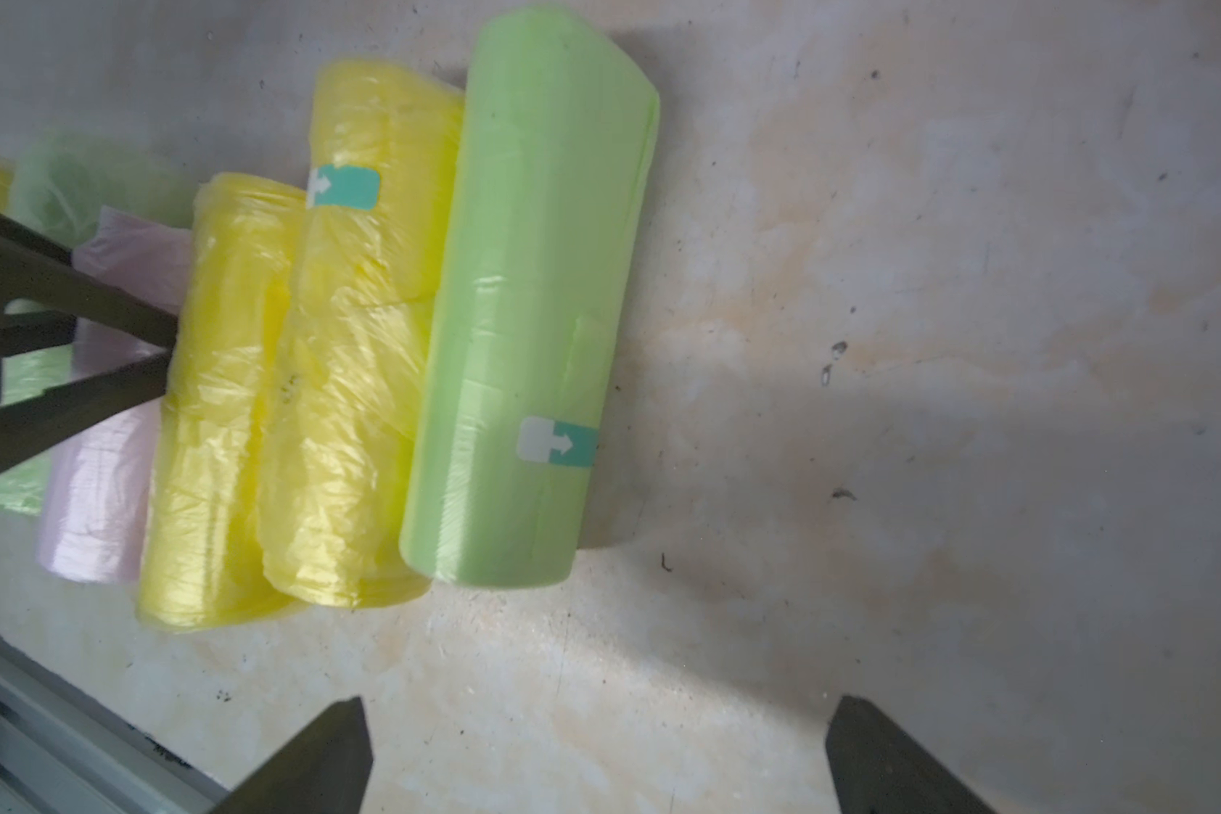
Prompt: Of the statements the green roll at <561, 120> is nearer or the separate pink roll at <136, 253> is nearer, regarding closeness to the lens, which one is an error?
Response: the separate pink roll is nearer

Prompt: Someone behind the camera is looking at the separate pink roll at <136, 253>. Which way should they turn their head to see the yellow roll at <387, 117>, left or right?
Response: right

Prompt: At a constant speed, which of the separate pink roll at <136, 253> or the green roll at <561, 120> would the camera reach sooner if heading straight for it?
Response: the green roll

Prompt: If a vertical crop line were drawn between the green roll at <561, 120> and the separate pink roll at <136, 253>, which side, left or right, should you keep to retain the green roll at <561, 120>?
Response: right

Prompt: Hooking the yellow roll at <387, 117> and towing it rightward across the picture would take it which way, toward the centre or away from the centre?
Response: toward the centre

